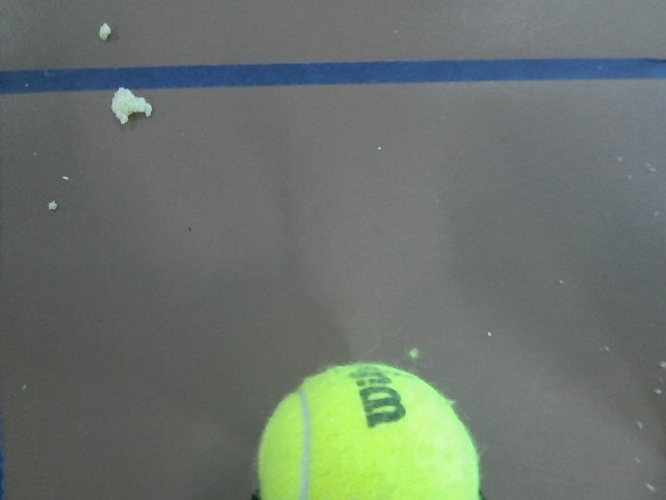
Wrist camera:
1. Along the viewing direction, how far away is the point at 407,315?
21.3 cm.
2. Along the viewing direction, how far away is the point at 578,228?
21.8 cm.
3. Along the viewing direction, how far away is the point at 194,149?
21.1 cm.
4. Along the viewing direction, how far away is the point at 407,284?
21.4 cm.
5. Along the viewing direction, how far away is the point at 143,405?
20.7 cm.
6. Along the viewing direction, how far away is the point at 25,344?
20.5 cm.
